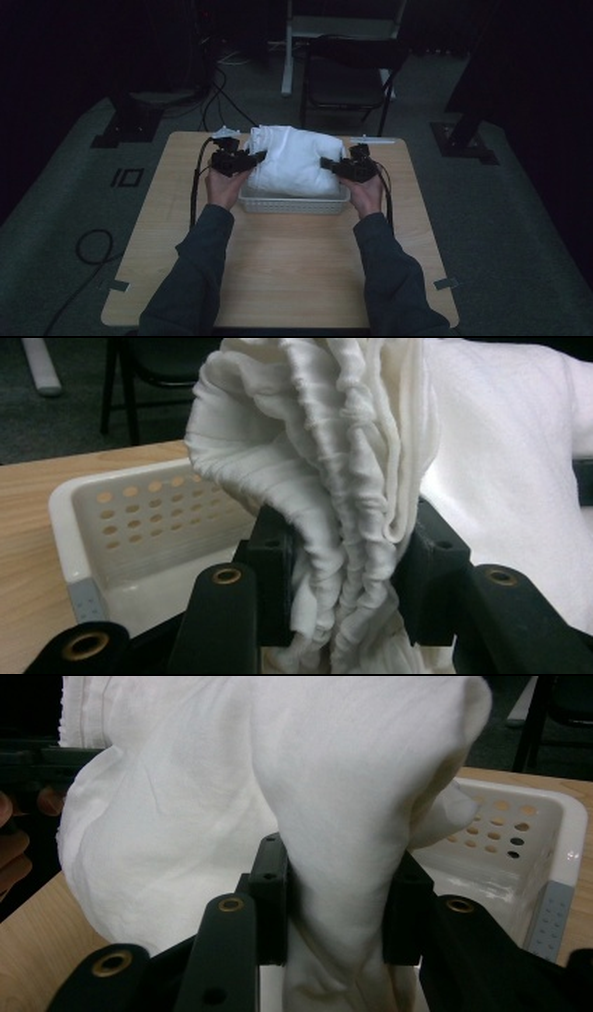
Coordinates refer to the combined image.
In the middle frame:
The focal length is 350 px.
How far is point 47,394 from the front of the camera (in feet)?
4.055

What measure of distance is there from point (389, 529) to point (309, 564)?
0.074 ft

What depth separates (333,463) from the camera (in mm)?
84

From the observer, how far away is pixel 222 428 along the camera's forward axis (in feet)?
0.361

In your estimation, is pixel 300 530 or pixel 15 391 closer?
pixel 300 530

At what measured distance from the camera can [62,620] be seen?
0.746 feet

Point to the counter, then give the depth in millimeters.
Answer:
(9,558), 244 millimeters

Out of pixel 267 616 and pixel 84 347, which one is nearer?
pixel 267 616

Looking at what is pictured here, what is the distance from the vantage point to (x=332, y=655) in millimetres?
92

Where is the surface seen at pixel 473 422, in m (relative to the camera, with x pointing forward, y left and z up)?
(0.116, -0.060, 0.028)

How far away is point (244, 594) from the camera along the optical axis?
68mm

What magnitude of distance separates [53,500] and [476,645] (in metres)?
0.207

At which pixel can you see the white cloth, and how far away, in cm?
(339, 461), 8.4 cm

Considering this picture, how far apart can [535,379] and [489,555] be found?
0.103 metres

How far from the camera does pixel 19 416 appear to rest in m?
1.165

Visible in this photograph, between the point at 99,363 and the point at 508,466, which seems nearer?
the point at 508,466

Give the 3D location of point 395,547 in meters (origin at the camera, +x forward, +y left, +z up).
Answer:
(0.084, -0.024, -0.010)

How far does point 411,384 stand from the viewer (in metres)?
0.084

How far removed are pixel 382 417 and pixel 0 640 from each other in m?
0.254
